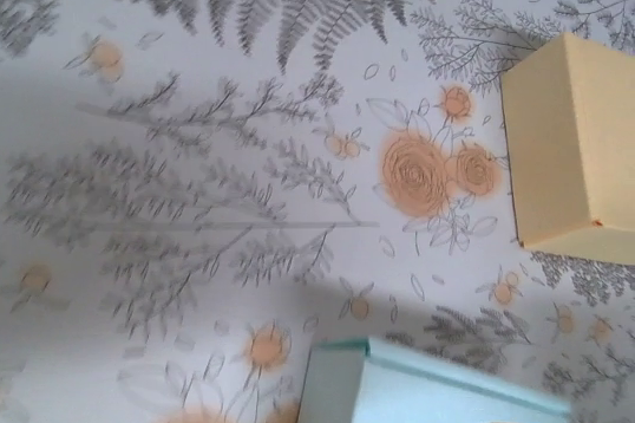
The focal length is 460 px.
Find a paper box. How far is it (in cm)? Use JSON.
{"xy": [568, 95], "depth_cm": 22.7}
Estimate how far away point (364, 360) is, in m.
0.155
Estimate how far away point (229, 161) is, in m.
0.195
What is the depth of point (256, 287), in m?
0.191
